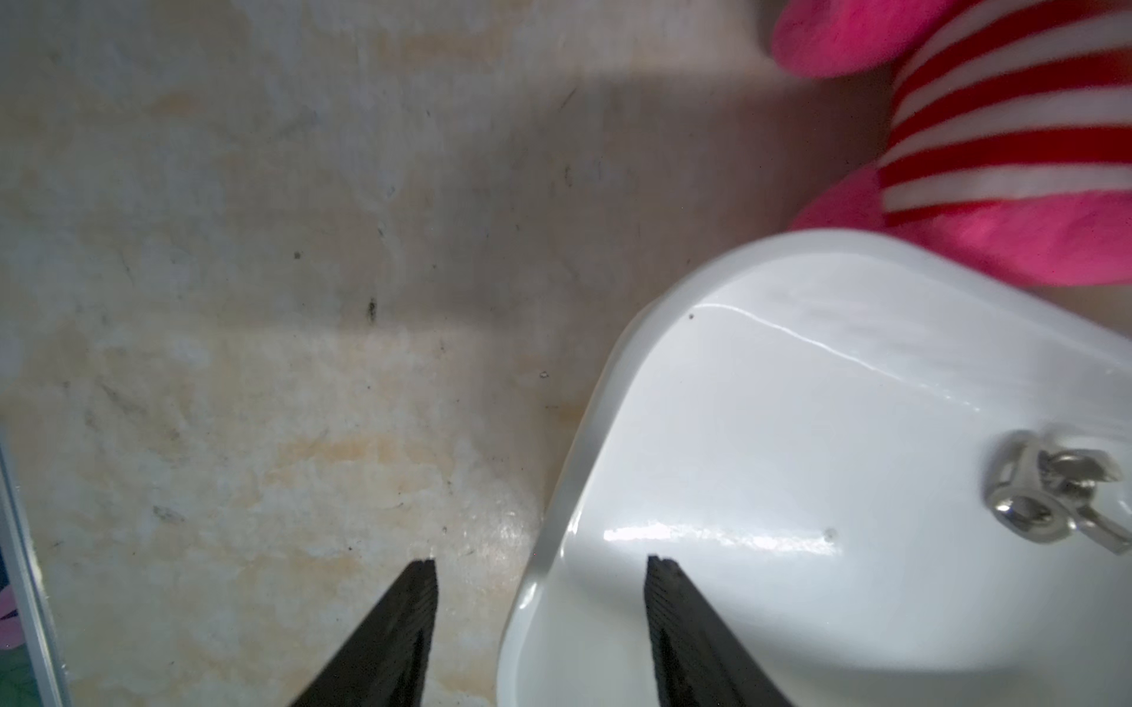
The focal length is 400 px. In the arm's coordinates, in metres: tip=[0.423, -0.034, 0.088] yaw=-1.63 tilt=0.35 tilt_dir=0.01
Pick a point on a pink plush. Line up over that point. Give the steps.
Pink plush: pixel (1000, 178)
Going straight down, the gripper lands at: (556, 462)
Offset right in the picture ~ 0.098 m
Offset up in the picture ~ 0.086 m
Picture right, in the arm's axes = (cos(yaw), sin(yaw)) = (cos(-1.63), sin(-1.63)) = (-0.059, -0.998)
Picture up, in the arm's axes = (-sin(yaw), cos(yaw)) = (0.998, -0.059)
Move = offset right * picture right + offset up * picture up = 0.098 * (-0.059, -0.998) + 0.086 * (0.998, -0.059) = (0.080, -0.103) m
Goal = tip + move = (0.423, -0.034) + (0.080, -0.103) = (0.503, -0.137) m
Length of the move = sqrt(0.080**2 + (-0.103)**2) = 0.130 m
Lined up before moving (within 0.02 m)? 0.130 >= 0.02, so no
